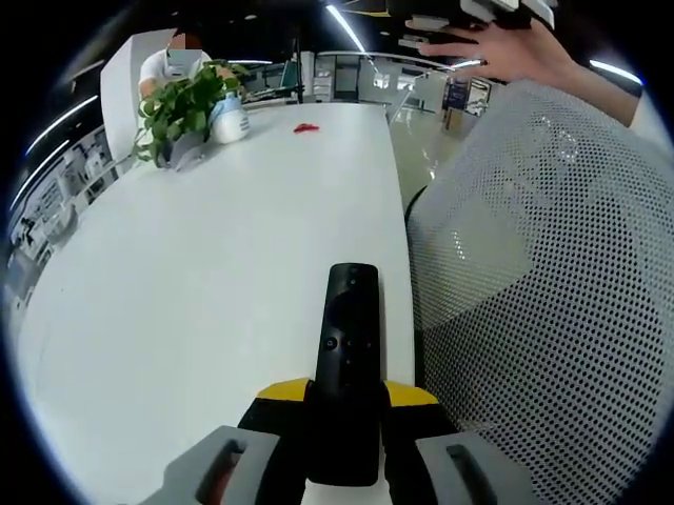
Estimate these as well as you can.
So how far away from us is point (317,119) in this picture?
0.639 metres.
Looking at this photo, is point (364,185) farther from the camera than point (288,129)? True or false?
False.
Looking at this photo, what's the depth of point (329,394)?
0.097 metres.
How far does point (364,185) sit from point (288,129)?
0.426 metres.
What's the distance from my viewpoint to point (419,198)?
0.237 metres.
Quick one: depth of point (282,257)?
0.211 metres.
